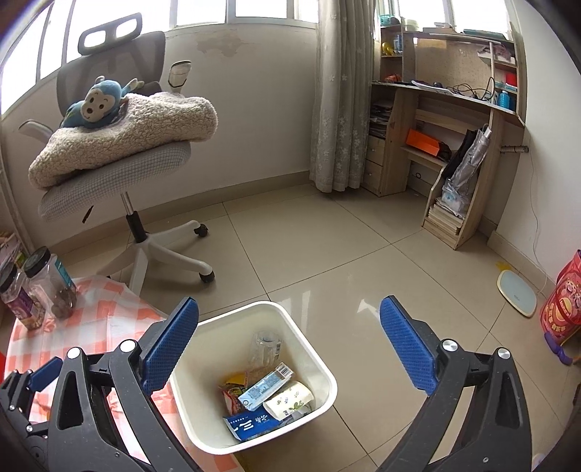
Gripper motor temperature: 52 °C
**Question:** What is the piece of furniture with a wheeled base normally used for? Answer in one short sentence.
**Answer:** It is used for sitting on, usually at a desk.

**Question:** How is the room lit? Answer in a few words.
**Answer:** Daylight from the windows

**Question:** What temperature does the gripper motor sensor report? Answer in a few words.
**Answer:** 52 °C

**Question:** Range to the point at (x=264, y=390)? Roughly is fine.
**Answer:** 14 inches.

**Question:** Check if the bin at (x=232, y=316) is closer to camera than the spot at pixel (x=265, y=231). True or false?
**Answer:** True.

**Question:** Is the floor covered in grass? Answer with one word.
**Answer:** No

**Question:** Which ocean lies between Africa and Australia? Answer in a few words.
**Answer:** The Indian Ocean

